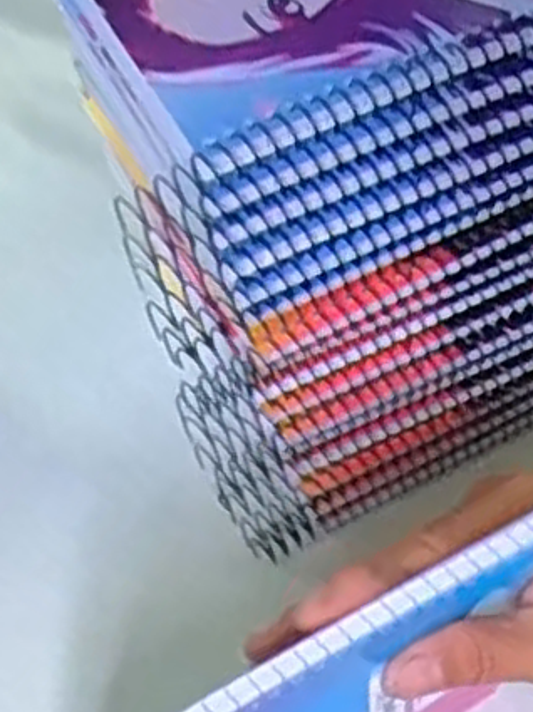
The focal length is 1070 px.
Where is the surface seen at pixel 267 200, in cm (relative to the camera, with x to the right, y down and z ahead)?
(0.1, -4.5, 31.9)

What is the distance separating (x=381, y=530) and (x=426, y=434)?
0.145ft

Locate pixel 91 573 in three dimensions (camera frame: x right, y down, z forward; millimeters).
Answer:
(-70, 88, 428)

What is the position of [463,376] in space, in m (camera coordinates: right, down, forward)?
(0.076, 0.008, 0.409)

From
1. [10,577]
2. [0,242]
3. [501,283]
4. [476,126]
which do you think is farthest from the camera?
[0,242]

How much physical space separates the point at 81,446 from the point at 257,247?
0.174 m

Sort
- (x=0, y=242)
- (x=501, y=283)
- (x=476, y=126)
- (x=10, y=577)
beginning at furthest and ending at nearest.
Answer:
(x=0, y=242), (x=10, y=577), (x=501, y=283), (x=476, y=126)

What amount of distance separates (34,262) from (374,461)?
0.199 metres

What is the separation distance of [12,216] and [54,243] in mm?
30

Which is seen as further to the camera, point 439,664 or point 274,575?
point 274,575

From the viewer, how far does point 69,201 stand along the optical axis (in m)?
0.521

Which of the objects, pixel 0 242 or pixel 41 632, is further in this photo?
pixel 0 242

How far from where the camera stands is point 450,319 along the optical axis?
0.388 metres

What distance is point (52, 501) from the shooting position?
451 millimetres

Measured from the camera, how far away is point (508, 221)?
372 millimetres

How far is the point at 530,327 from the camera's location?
1.338 ft

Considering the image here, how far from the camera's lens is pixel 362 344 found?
1.237ft

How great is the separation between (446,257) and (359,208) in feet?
0.149

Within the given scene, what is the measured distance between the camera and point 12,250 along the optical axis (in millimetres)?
524

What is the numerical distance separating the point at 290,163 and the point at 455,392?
13.9 cm

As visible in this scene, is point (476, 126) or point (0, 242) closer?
point (476, 126)

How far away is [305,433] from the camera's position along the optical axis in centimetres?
39.0

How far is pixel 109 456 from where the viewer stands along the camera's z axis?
46.1 cm
